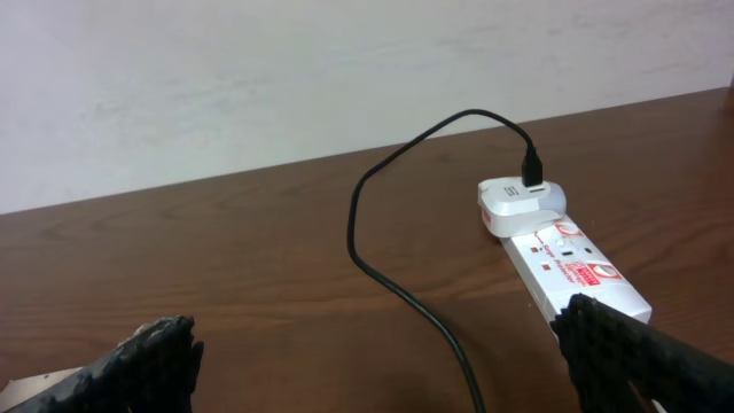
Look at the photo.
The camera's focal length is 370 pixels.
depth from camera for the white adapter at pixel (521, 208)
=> Approximately 0.325m.
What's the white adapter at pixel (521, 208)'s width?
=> 0.071m wide.
